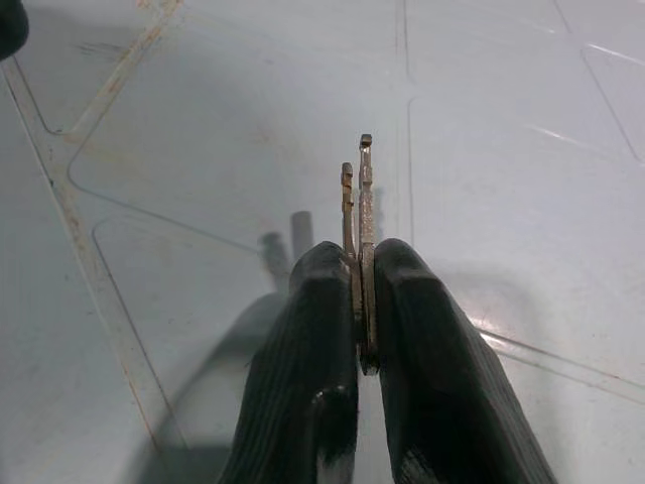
Comparing how far the spot at 96,450 and the spot at 591,411 are from the camera, the nearer is the spot at 96,450.
The direct distance between the spot at 420,79 and the spot at 213,111 works out to 9.7 centimetres.
Measured in 3D, the distance from the spot at 591,411 to the spot at 83,279 is 13.6 centimetres.
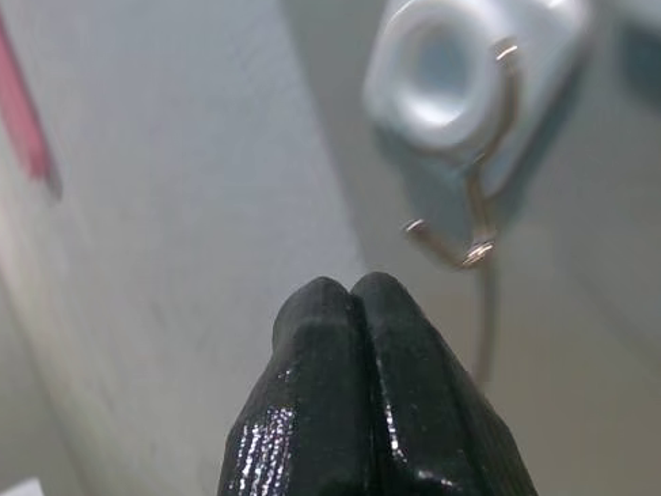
Comparing how far the spot at 517,133 and the spot at 372,310 are from the camera, the nearer is the spot at 372,310.
The direct distance between the spot at 228,481 and the spot at 171,11 works out to 20.3 centimetres.
Measured in 3D, the distance from the spot at 372,310 to the spot at 517,133 is 4.9 centimetres.
